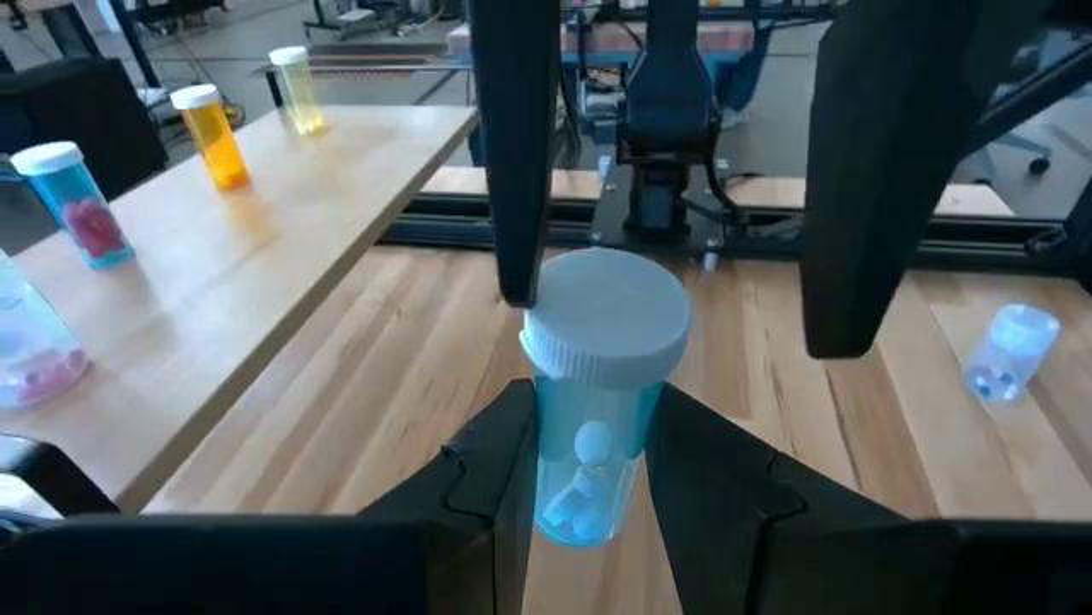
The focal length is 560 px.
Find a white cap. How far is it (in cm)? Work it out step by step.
Pixel: (604, 333)
Opposite edges: (537, 304), (686, 334)
Apparent size = sqrt((686 - 537)^2 + (334 - 304)^2) = 152 px
Physical size ≈ 2.4 cm
Depth = focal length * physical size / apparent size = 560 * 2.4 / 152 = 8.8 cm
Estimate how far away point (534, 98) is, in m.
0.071
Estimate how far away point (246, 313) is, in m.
0.256
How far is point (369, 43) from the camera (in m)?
4.644
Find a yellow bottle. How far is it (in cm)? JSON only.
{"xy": [195, 99], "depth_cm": 33.8}
